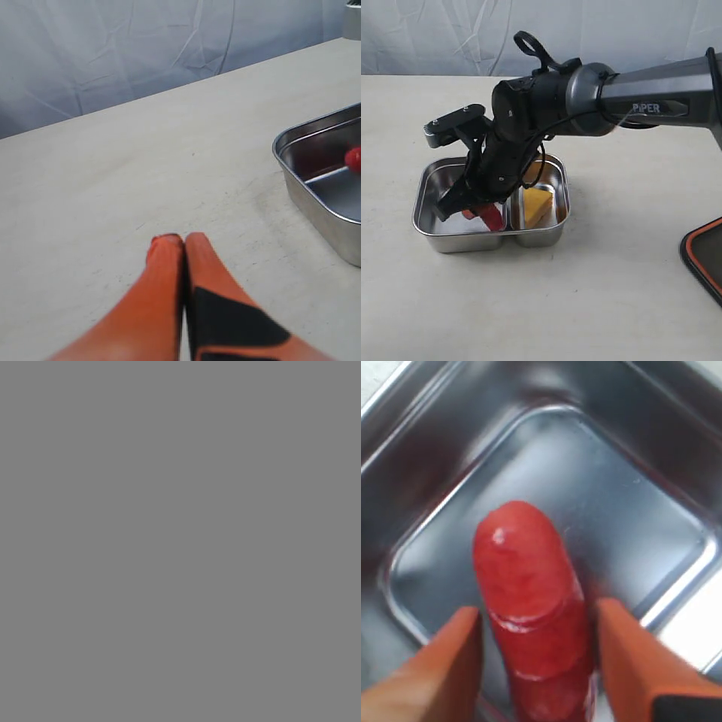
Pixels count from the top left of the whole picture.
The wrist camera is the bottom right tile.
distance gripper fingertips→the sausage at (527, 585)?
It measures 2.9 cm.
